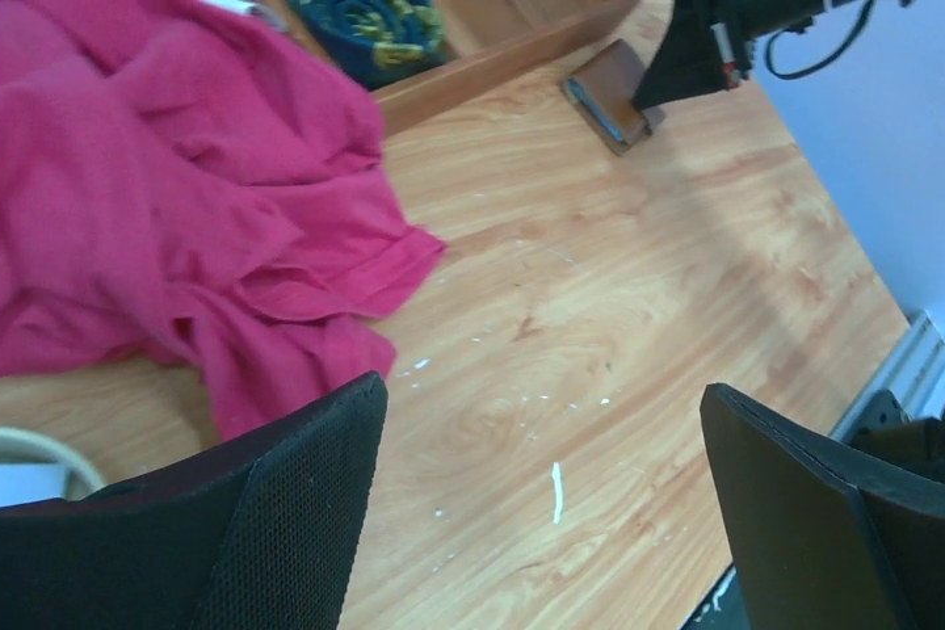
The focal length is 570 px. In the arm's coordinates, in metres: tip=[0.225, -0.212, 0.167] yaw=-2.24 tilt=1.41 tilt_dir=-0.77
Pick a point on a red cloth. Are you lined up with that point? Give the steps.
Red cloth: at (198, 239)
Where the gripper would land, going straight down: (371, 495)
Gap right in the image ≈ -0.098 m
Gap up in the image ≈ 0.078 m
Image right, in the arm's axes = (cos(yaw), sin(yaw)) = (cos(-2.24), sin(-2.24)) = (-0.620, -0.784)
Image up, in the arm's axes = (-sin(yaw), cos(yaw)) = (0.784, -0.620)
Move = gap right * image right + gap up * image up = -0.098 * (-0.620, -0.784) + 0.078 * (0.784, -0.620) = (0.122, 0.028) m
Target = tip + move = (0.225, -0.212) + (0.122, 0.028) = (0.347, -0.184) m
Distance to move = sqrt(0.122^2 + 0.028^2) = 0.125 m
Lined up (within 0.02 m)? 0.125 >= 0.02, so no
